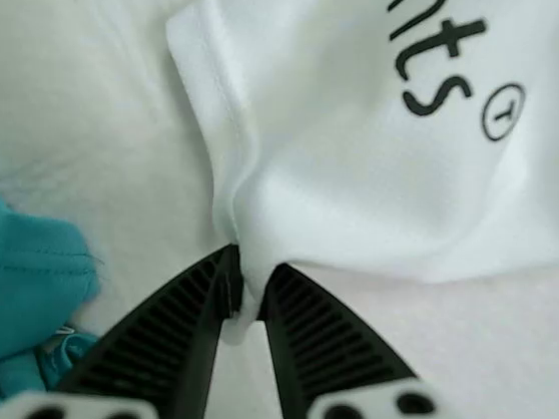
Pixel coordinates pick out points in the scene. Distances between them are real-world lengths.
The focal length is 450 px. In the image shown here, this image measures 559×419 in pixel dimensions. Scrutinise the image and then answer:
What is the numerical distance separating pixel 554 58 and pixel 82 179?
6.41 inches

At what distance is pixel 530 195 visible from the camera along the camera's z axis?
149 millimetres

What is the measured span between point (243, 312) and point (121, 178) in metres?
0.070

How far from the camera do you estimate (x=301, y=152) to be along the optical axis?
144mm

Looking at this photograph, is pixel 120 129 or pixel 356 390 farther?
pixel 120 129

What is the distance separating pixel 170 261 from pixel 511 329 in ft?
0.408

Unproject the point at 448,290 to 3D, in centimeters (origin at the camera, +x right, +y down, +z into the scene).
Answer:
(5.9, 2.8, 16.0)

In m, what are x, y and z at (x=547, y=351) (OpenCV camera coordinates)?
(0.093, 0.049, 0.161)

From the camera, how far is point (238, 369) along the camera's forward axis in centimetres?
18.0

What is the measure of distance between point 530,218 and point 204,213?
0.361ft

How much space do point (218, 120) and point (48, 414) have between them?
0.100m

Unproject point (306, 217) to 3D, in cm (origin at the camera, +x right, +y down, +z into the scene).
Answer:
(0.8, 0.2, 14.2)

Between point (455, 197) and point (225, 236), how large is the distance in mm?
76

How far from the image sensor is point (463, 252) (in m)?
0.151

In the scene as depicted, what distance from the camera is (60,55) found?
0.511 ft

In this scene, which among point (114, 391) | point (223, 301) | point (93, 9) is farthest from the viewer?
point (93, 9)

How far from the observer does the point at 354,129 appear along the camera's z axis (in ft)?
0.459

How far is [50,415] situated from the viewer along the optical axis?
7.2 centimetres

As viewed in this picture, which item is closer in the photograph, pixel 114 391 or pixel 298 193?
pixel 114 391

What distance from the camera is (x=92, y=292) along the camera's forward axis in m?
0.171

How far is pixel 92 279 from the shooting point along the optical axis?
0.553ft

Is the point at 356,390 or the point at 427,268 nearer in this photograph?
the point at 356,390

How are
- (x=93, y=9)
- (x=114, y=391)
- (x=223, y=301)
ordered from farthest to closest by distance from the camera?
(x=93, y=9)
(x=223, y=301)
(x=114, y=391)
